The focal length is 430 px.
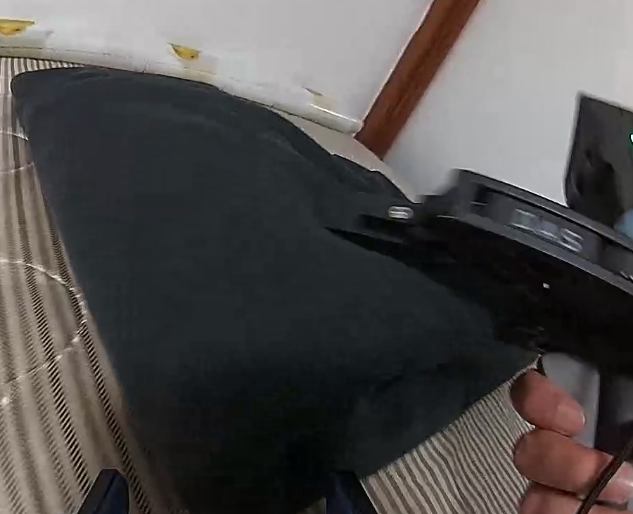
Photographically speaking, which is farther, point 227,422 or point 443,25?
point 443,25

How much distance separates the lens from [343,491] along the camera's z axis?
95 millimetres

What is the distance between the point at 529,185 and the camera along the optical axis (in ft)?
2.281

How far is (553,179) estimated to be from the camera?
66.4 cm

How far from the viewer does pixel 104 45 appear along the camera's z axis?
45.8cm

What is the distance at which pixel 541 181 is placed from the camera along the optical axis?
26.74 inches

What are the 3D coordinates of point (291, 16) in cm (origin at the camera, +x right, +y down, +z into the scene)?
(-1.9, -40.7, 64.9)

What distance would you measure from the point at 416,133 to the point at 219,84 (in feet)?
1.420

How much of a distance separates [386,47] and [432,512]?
0.841m

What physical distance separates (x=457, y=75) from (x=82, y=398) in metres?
0.879

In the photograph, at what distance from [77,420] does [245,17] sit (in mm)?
663

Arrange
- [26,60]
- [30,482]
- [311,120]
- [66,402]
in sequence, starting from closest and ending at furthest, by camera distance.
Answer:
[30,482] < [66,402] < [26,60] < [311,120]

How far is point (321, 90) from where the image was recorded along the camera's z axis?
76.1cm

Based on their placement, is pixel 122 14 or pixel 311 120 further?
pixel 311 120

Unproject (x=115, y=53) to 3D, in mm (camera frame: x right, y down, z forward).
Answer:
(-232, -275, 471)

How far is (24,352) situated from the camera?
0.105 m

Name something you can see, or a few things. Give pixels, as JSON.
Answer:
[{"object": "dark folded garment", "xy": [221, 273]}]

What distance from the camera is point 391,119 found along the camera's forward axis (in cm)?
86.8
